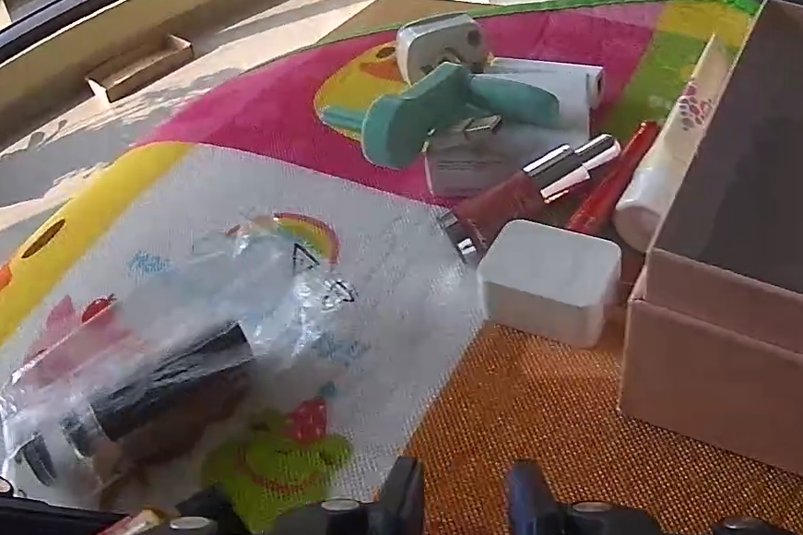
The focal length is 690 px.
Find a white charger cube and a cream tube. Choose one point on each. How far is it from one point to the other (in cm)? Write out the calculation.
White charger cube: at (551, 280), depth ≈ 22.3 cm
Cream tube: at (676, 133), depth ≈ 25.9 cm
Offset across the image ≈ 8.3 cm
Depth offset = 25.9 − 22.3 = 3.6 cm
Total distance = √(offset across the image² + depth offset²) = √(8.3² + 3.6²) = 9.0 cm
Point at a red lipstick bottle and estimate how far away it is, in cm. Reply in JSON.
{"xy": [528, 193], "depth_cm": 25.4}
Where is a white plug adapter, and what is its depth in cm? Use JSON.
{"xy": [441, 45], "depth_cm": 33.5}
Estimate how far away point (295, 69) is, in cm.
38.3
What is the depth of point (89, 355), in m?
0.24
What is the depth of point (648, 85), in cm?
34.5
